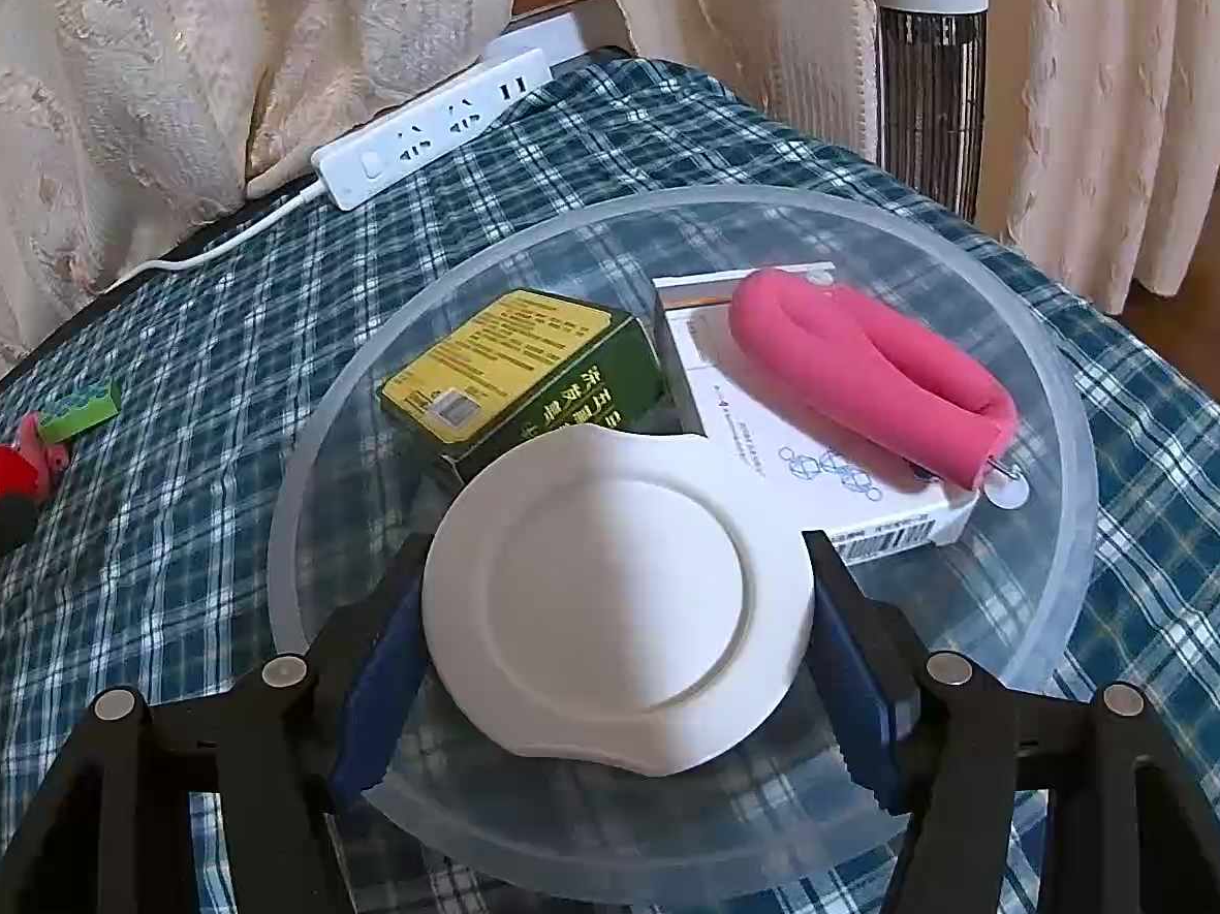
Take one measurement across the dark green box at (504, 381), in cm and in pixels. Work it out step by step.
Actual size: about 7.8 cm
Endpoints: (395, 414), (649, 338)
Apparent size = sqrt((649 - 395)^2 + (414 - 338)^2) = 265 px
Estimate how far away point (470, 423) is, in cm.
16.1
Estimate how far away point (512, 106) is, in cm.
43.0
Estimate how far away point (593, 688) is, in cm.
9.3
